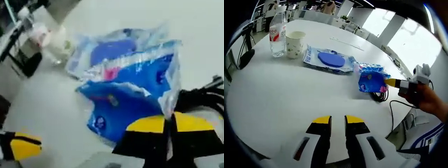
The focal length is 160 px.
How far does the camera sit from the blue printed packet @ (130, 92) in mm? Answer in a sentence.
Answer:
Looking through the camera, the blue printed packet @ (130, 92) is about 136 mm away.
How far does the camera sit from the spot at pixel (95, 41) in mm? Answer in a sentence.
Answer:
Looking through the camera, the spot at pixel (95, 41) is about 365 mm away.
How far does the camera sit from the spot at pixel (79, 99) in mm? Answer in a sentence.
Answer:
Looking through the camera, the spot at pixel (79, 99) is about 304 mm away.
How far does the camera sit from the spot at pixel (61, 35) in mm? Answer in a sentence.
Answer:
Looking through the camera, the spot at pixel (61, 35) is about 352 mm away.
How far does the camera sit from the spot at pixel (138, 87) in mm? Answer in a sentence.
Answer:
Looking through the camera, the spot at pixel (138, 87) is about 128 mm away.
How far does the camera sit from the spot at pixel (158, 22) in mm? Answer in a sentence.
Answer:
Looking through the camera, the spot at pixel (158, 22) is about 289 mm away.
